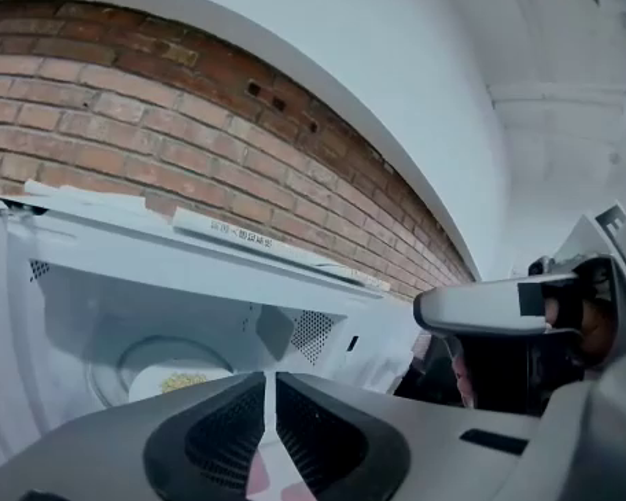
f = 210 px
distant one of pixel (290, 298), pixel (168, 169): pixel (168, 169)
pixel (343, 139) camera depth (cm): 63.2
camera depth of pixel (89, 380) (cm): 12.5
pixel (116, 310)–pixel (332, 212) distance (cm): 61.8
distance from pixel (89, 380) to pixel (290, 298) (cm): 25.9
